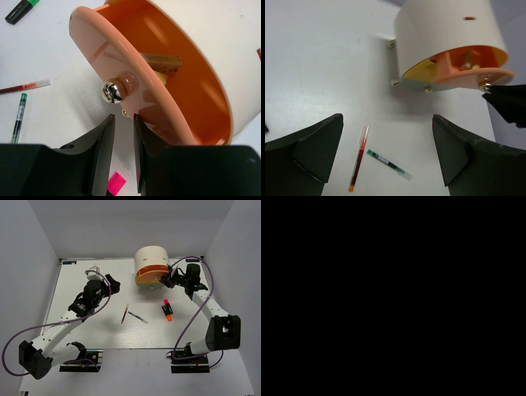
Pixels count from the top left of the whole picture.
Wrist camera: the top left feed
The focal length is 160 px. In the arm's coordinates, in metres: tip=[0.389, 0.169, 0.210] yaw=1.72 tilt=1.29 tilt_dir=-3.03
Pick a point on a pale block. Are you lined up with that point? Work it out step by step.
Pale block: at (161, 63)
Going straight down, the gripper lands at: (114, 145)
Gap right in the image ≈ 0.039 m
Gap up in the image ≈ 0.062 m
Image right, in the arm's axes = (cos(yaw), sin(yaw)) = (cos(1.72), sin(1.72)) = (-0.149, 0.989)
Image up, in the arm's axes = (-sin(yaw), cos(yaw)) = (-0.989, -0.149)
Move = gap right × image right + gap up × image up = 0.039 × (-0.149, 0.989) + 0.062 × (-0.989, -0.149) = (-0.067, 0.029) m
Goal = tip + move = (0.389, 0.169) + (-0.067, 0.029) = (0.322, 0.198) m
Length of the move = √((-0.067)² + 0.029²) = 0.073 m
Lined up (within 0.02 m)? 0.073 ≥ 0.02, so no
